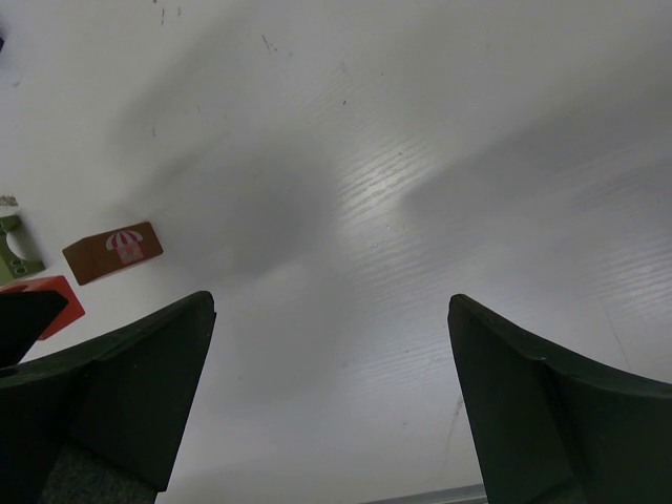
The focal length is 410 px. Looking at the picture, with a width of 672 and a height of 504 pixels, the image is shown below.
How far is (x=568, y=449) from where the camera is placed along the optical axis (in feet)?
0.225

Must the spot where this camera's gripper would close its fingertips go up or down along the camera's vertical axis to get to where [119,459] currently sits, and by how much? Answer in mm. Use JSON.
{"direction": "down", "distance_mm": 27}

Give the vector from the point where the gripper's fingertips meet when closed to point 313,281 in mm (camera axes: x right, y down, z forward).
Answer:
(-17, 5, 150)

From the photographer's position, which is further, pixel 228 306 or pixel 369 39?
pixel 228 306

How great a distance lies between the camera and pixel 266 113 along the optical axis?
0.277 m

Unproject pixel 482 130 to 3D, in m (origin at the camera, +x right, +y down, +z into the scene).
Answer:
(0.078, -0.067, 0.233)

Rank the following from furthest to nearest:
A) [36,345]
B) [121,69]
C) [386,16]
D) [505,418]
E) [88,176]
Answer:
[36,345]
[88,176]
[121,69]
[386,16]
[505,418]

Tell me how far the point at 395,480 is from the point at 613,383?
0.978 feet

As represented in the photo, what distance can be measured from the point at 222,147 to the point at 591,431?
0.932 ft

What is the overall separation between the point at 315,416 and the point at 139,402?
0.256m

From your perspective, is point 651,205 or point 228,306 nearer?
point 651,205

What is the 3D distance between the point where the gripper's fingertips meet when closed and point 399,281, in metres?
0.133

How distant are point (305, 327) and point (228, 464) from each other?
181 millimetres

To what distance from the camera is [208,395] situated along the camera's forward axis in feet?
1.213

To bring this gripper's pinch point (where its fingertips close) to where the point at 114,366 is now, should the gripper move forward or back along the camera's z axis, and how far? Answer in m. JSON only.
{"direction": "back", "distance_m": 0.062}

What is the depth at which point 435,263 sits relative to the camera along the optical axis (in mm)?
263

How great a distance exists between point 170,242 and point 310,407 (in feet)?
0.579

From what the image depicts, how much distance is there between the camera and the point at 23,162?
1.226 ft

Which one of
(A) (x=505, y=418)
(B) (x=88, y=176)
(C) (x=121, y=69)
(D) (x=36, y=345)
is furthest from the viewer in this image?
(D) (x=36, y=345)

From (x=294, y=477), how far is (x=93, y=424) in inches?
12.82

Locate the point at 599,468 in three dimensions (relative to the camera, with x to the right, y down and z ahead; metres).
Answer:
(0.039, 0.034, 0.063)

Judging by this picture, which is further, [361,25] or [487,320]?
[361,25]

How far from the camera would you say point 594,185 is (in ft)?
0.724

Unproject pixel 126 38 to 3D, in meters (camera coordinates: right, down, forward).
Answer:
(-0.161, -0.155, 0.300)

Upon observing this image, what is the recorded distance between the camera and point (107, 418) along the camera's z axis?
85 millimetres

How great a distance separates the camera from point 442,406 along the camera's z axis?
289 millimetres

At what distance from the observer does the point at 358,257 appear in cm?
28.1
